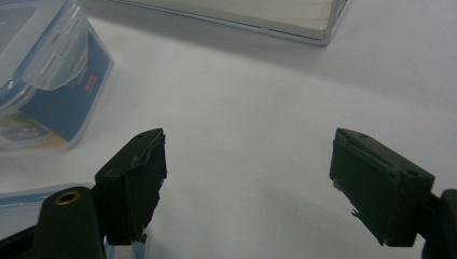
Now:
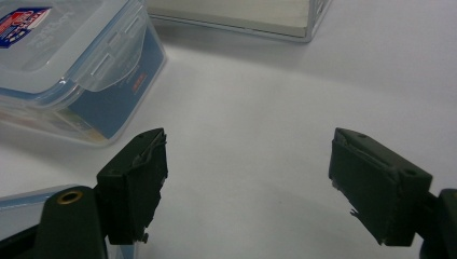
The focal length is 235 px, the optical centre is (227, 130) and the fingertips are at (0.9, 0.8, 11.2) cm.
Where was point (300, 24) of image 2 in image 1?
[319, 26]
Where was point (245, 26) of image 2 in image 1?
[260, 25]
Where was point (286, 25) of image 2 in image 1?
[304, 26]
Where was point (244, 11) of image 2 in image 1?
[259, 10]
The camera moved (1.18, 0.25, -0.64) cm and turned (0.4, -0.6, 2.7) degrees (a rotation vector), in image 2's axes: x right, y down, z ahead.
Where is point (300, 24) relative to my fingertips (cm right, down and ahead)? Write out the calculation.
Match in image 1: (319, 26)
Lens distortion: small
Corrected for the turn = (319, 26) rotated by (-0.4, 0.6, -2.7) degrees = (317, 23)
Shift in x = 317 - 300 = 17 px
Pixels from centre = 317 - 227 = 90 px
Depth = (focal length * move right - pixels from centre * move ahead) / shift = (235 * 1.18 - 90 * (-0.64)) / 17 = (277.3 - (-57.6)) / 17 = 334.9 / 17 = 19.7 cm
Right of the camera = (x - centre x) * depth / focal length = (300 - 227) * 19.7 / 235 = 6.1 cm
Down from the camera = (y - centre y) * depth / focal length = (24 - 130) * 19.7 / 235 = -8.9 cm
From the fingertips = (right, down, depth) - fingertips = (6.1, -8.9, 19.7) - (0.9, 0.8, 11.2) = (5.2, -9.7, 8.5) cm
Between the fingers? no
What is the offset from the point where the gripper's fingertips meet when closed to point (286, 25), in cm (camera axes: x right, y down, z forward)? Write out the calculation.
Match in image 1: (304, 26)
Lens distortion: small
Corrected for the turn = (304, 26) rotated by (-0.4, 0.6, -2.7) degrees = (302, 24)
Shift in x = 302 - 286 = 16 px
Pixels from centre = 302 - 227 = 75 px
Depth = (focal length * move right - pixels from centre * move ahead) / shift = (235 * 1.18 - 75 * (-0.64)) / 16 = (277.3 - (-48)) / 16 = 325.3 / 16 = 20.3 cm
Right of the camera = (x - centre x) * depth / focal length = (286 - 227) * 20.3 / 235 = 5.1 cm
Down from the camera = (y - centre y) * depth / focal length = (25 - 130) * 20.3 / 235 = -9.1 cm
From the fingertips = (right, down, depth) - fingertips = (5.1, -9.1, 20.3) - (0.9, 0.8, 11.2) = (4.2, -9.9, 9.1) cm
Between the fingers? no
